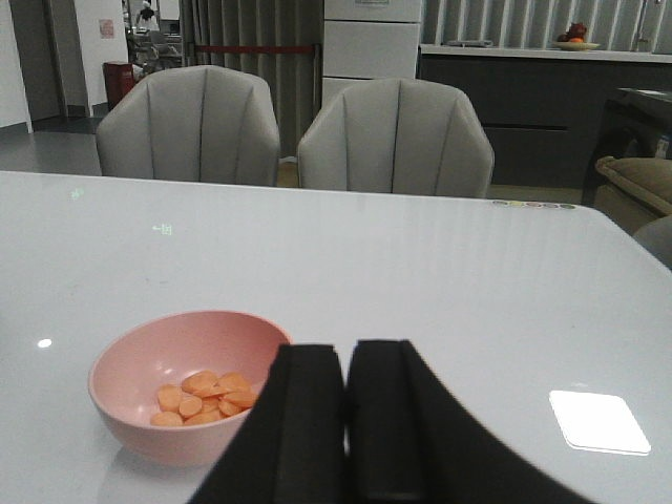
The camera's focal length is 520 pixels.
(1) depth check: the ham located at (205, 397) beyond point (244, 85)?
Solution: No.
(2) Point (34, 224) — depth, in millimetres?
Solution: About 737 mm.
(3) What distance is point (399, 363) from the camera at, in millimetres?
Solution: About 104 mm.
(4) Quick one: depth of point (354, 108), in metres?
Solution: About 1.252 m.
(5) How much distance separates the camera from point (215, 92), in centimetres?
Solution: About 132.1 cm.
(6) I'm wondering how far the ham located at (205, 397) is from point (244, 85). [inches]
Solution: About 41.7 in.
